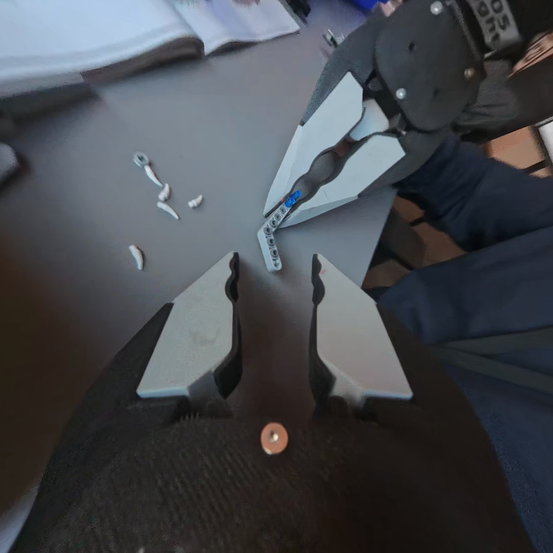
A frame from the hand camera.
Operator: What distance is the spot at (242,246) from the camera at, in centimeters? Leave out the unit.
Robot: 16.5
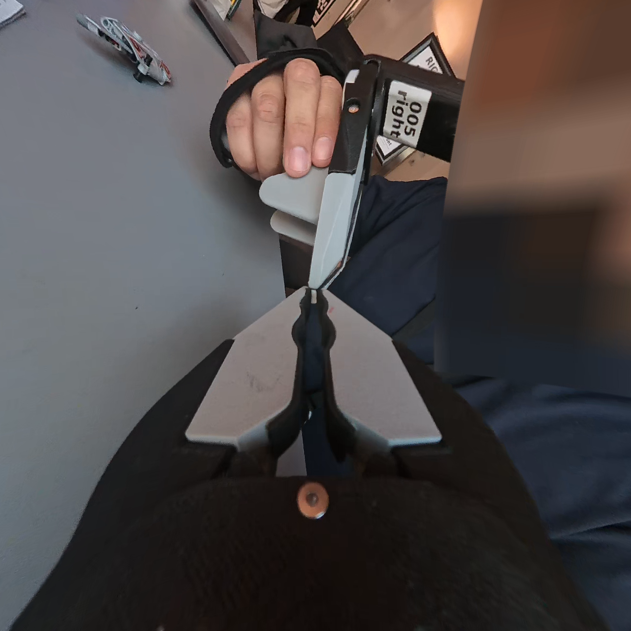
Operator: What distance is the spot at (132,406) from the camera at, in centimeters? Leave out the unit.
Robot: 13.2
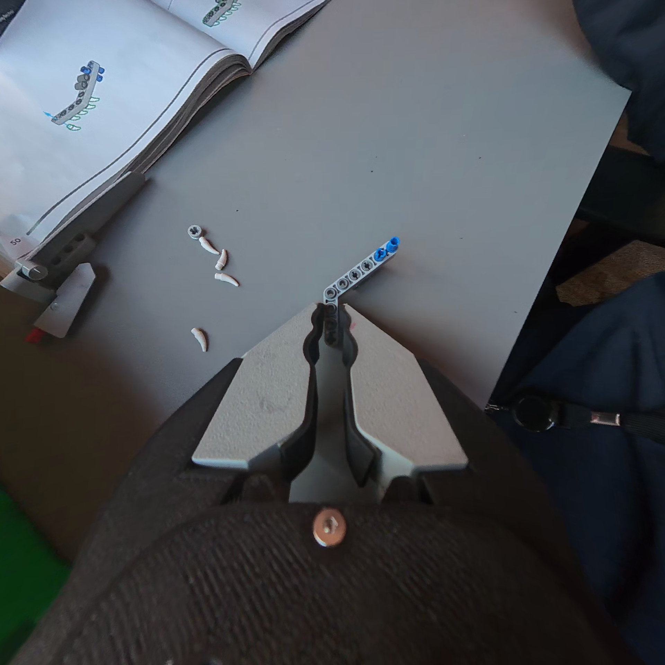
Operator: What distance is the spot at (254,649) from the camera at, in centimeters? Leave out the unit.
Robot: 3.8
